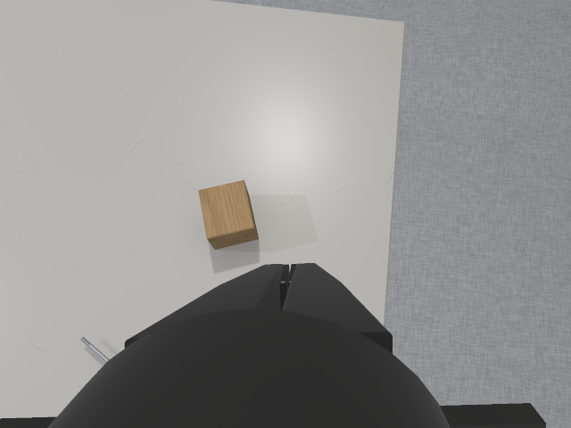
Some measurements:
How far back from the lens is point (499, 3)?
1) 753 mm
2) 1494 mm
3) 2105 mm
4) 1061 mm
2
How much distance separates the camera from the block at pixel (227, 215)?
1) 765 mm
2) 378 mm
2
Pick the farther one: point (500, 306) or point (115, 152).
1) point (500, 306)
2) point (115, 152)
1
